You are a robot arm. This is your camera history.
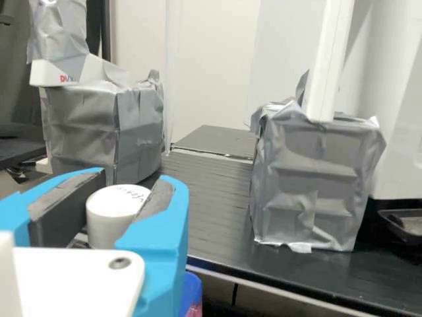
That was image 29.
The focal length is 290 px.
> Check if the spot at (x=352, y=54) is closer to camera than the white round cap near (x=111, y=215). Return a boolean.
false
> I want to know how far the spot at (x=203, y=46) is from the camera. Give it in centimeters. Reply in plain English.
The spot at (x=203, y=46) sits about 107.1 centimetres away.
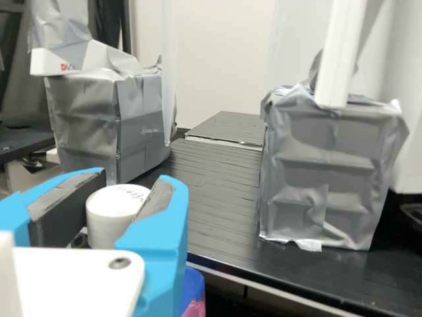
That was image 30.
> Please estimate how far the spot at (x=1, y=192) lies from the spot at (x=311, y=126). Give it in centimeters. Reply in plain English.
38.0 centimetres or so.
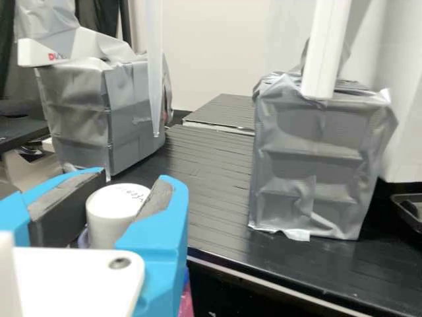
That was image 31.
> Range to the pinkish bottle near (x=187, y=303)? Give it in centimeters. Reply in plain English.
Around 22.1 centimetres.
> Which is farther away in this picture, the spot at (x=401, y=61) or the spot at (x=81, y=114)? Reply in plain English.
The spot at (x=81, y=114) sits farther back.
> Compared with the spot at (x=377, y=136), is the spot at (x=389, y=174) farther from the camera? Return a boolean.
true
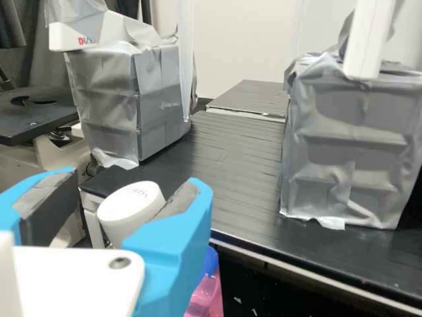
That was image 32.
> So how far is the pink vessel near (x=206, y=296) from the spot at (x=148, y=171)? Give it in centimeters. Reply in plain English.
Roughly 14.1 centimetres in a straight line.
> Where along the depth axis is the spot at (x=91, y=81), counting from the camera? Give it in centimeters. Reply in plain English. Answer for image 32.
About 29.5 centimetres.
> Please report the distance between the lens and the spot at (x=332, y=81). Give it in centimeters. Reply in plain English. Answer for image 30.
19.0 centimetres or so.
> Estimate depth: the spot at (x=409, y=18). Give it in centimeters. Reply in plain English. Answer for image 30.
Looks like 22.1 centimetres.
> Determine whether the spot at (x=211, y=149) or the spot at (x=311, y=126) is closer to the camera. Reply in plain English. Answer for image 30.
That's the spot at (x=311, y=126).
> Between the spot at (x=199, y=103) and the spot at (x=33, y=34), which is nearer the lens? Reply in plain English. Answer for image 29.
The spot at (x=33, y=34) is closer.
